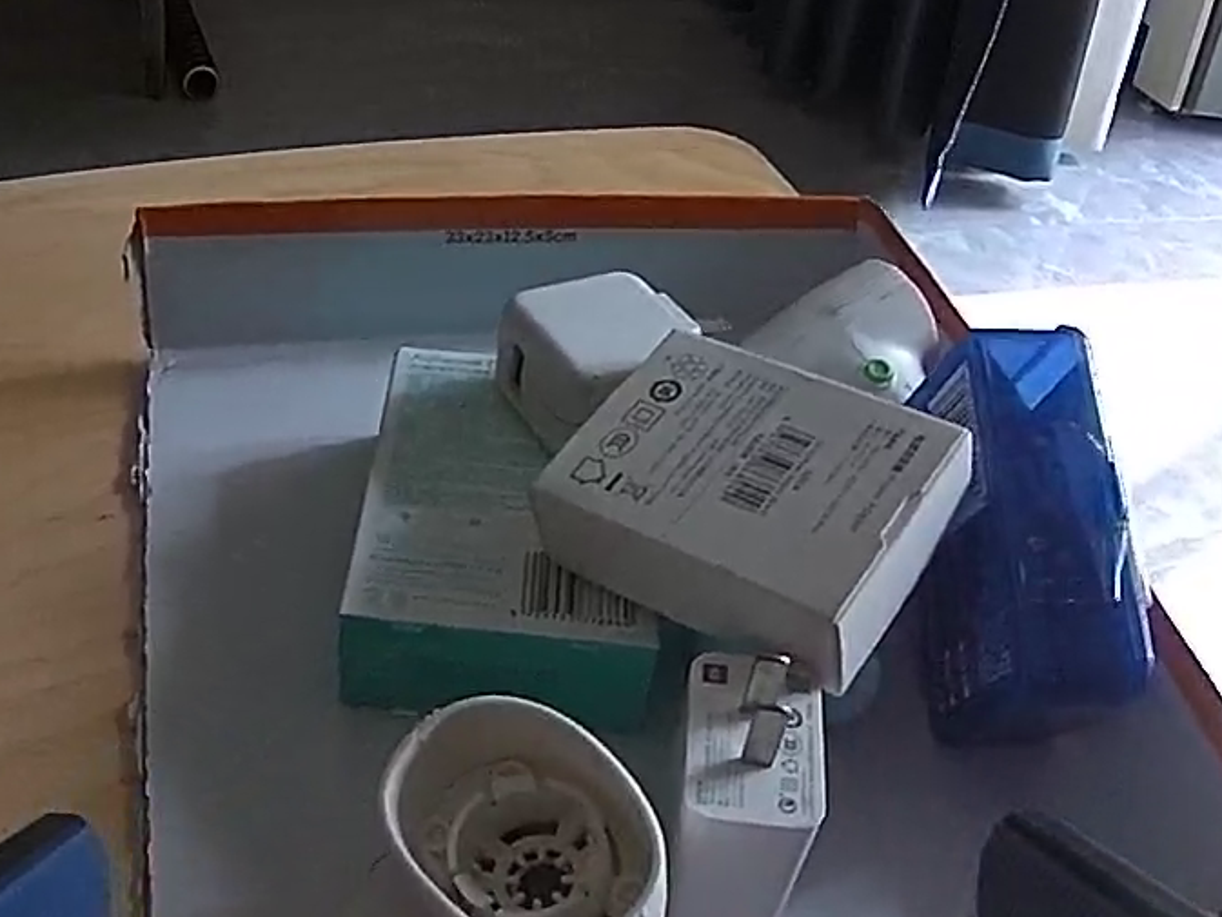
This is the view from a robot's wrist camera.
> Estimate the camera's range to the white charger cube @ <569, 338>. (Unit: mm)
Depth: 288 mm.
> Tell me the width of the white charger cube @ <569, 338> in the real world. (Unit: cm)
Probably around 4.2 cm.
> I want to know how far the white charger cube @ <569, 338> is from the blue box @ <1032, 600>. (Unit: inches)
Close to 4.3 in.
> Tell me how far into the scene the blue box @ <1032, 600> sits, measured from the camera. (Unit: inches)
It's roughly 10.1 in from the lens.
